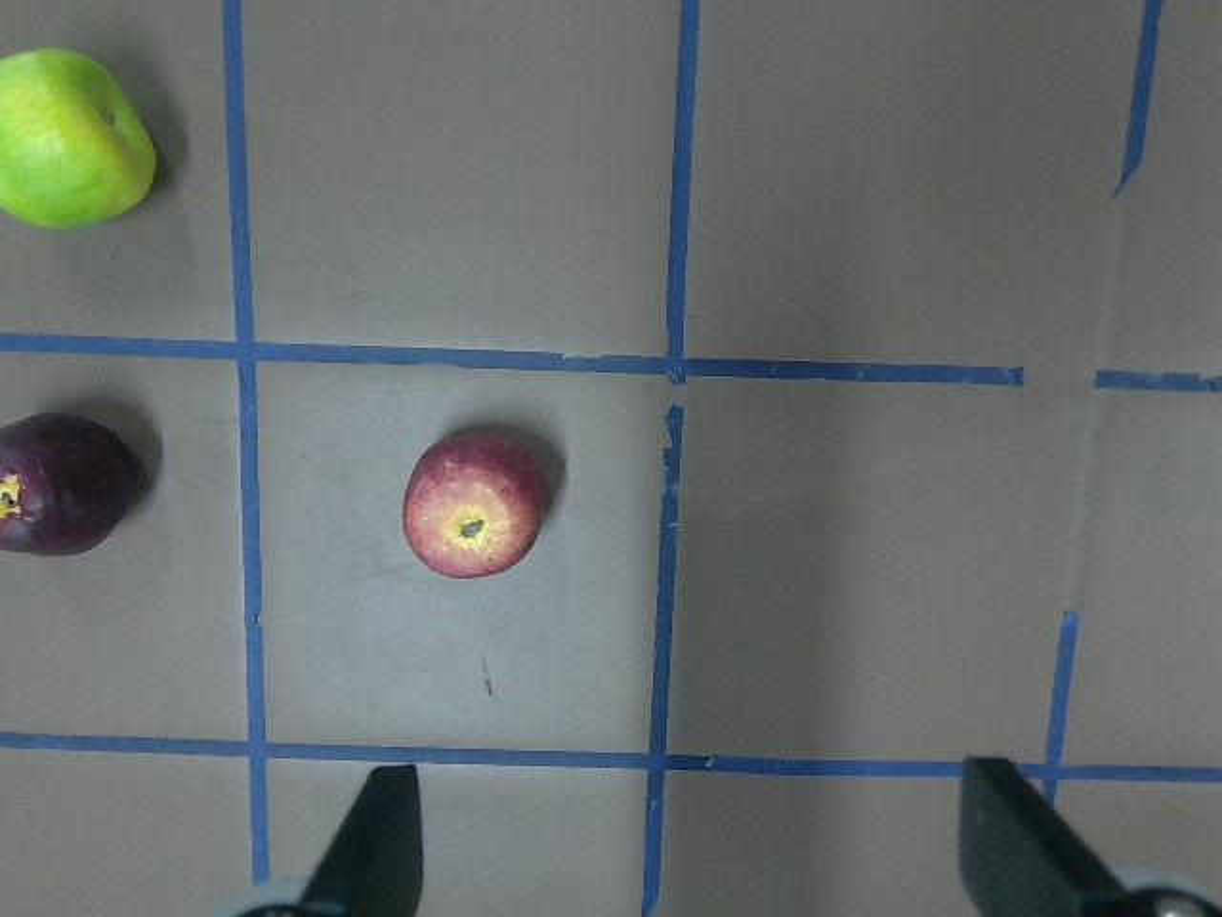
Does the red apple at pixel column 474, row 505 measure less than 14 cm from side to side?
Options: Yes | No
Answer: Yes
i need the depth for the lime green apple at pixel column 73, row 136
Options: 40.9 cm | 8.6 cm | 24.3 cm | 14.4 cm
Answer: 40.9 cm
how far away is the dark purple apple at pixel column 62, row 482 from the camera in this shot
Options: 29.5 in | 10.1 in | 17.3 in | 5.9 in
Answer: 17.3 in
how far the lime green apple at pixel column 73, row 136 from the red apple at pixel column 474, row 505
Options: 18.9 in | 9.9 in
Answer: 9.9 in
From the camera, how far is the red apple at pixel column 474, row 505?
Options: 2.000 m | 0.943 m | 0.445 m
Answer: 0.445 m
